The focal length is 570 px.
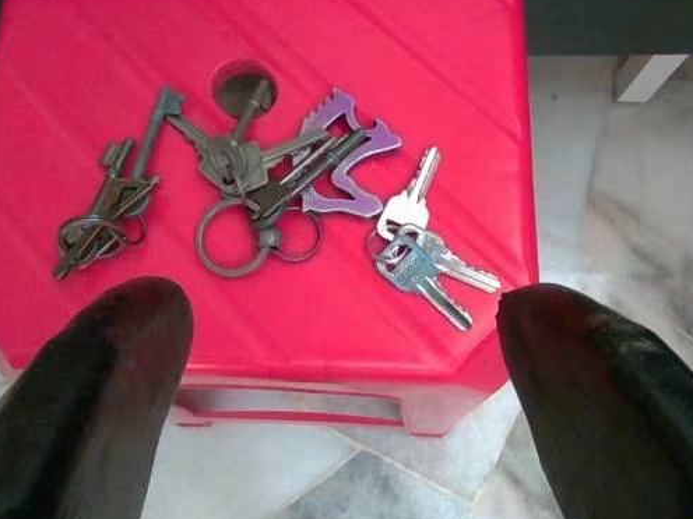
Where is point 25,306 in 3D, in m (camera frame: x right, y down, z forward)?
(-0.143, 0.021, 0.244)

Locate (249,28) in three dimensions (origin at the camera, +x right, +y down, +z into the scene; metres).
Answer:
(-0.048, -0.113, 0.276)

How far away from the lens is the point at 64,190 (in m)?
0.26

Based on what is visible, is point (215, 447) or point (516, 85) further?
point (215, 447)

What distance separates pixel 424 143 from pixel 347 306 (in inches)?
3.27

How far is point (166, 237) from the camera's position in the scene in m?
0.25

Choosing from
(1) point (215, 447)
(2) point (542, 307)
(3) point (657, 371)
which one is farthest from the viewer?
(1) point (215, 447)

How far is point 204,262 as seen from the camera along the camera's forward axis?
24.2cm

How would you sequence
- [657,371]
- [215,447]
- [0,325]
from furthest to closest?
[215,447], [0,325], [657,371]

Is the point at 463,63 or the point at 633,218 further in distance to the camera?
the point at 633,218

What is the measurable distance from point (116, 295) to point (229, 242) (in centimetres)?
16.5

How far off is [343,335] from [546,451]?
0.507 ft

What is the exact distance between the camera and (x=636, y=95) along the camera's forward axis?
0.74 meters

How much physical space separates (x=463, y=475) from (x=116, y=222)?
1.714 ft

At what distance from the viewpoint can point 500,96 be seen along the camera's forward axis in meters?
0.27

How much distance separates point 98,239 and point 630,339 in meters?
0.23

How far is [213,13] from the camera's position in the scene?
0.914 ft

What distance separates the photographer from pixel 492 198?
0.825 ft

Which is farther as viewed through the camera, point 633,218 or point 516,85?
point 633,218

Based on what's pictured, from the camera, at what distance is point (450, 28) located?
27.4cm

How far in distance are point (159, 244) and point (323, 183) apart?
0.08 metres

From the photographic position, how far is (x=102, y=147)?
262 mm

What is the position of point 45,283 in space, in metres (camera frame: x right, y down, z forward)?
(-0.135, 0.011, 0.246)
